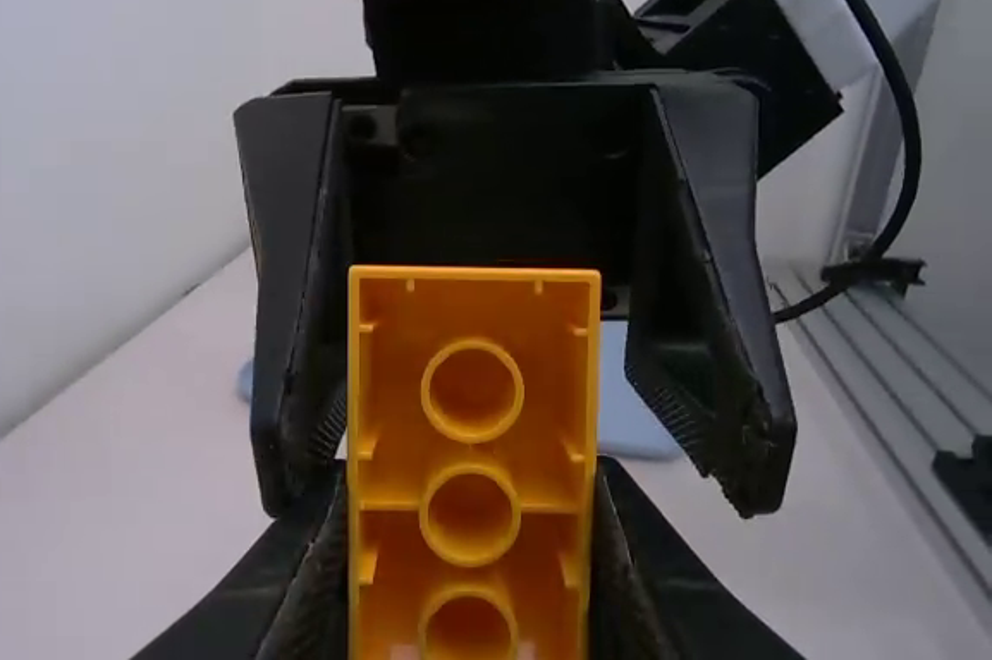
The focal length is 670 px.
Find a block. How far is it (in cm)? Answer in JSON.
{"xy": [471, 463], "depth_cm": 8.2}
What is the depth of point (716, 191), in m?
0.109
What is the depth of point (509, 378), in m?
0.083
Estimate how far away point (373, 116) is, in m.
0.138
